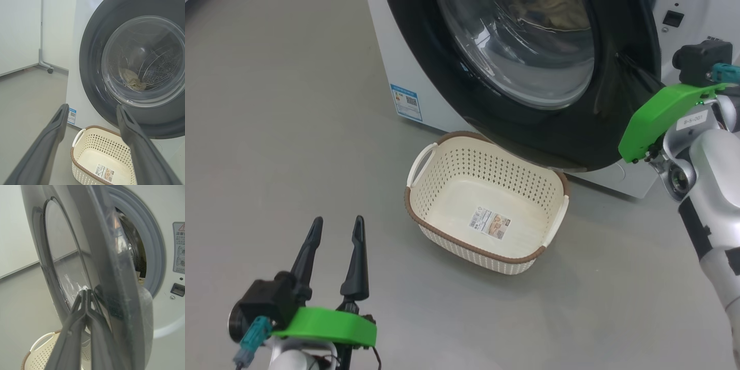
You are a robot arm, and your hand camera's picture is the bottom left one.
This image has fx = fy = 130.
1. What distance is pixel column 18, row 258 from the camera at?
Depth: 117.3 cm.
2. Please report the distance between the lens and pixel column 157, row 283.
Its depth is about 24.6 cm.
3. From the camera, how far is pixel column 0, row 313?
81.2 cm.
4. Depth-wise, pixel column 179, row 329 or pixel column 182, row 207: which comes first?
Pixel column 182, row 207 is in front.
